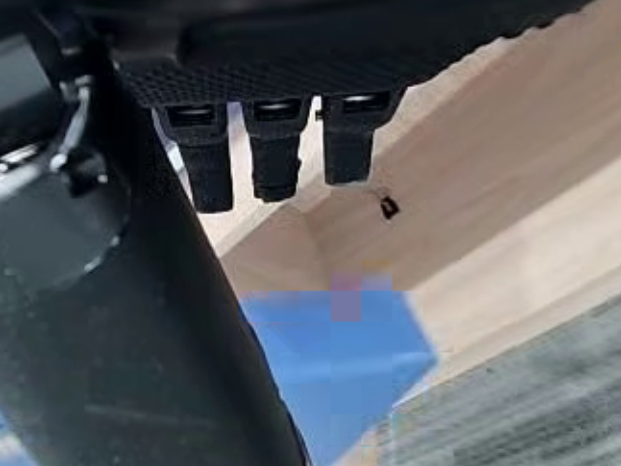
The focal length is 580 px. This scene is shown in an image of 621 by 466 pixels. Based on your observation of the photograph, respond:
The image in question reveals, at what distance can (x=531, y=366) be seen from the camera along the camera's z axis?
0.682m

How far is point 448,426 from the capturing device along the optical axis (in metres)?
0.721

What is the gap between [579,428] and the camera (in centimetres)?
63.3

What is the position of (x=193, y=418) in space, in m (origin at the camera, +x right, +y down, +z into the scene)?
(-0.014, 0.022, 0.066)

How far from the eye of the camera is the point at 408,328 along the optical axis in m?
0.240

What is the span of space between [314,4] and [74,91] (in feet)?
0.079

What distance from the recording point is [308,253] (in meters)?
0.828

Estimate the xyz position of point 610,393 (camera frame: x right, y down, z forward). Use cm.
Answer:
(28.8, 15.8, 62.5)

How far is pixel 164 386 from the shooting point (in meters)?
0.063

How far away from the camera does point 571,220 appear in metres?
0.642

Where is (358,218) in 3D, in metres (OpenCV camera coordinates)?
(0.065, -0.020, 0.837)

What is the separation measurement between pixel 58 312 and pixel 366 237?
76.6 cm

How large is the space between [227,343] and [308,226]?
79.5 cm

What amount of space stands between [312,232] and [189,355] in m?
0.800

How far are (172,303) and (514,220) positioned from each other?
0.665m

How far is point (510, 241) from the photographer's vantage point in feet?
2.232

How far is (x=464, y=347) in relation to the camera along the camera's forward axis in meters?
0.678

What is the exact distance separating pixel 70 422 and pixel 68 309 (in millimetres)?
15
